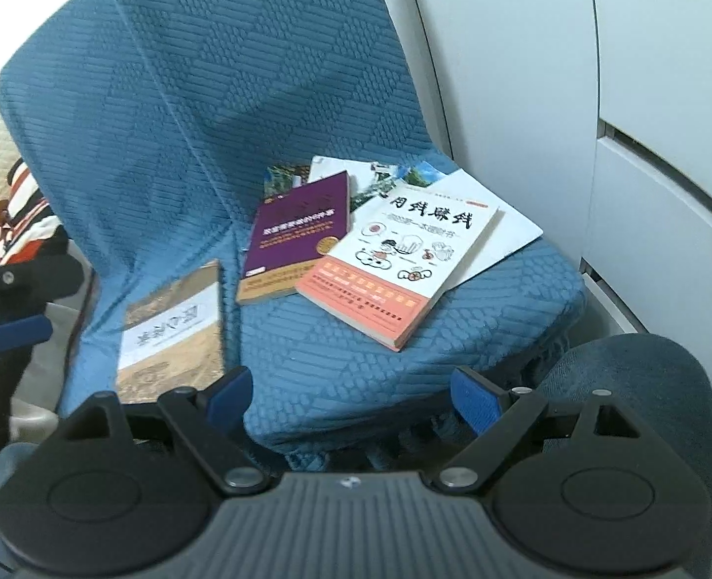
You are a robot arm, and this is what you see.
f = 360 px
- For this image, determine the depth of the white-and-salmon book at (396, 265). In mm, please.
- approx. 399 mm
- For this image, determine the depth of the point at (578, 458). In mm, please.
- approx. 56 mm
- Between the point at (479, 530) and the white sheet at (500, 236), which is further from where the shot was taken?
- the white sheet at (500, 236)
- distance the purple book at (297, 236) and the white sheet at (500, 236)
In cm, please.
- approx. 25.4 cm
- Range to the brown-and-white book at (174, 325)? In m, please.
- approx. 0.444 m
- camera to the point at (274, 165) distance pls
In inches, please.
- approx. 21.8 in
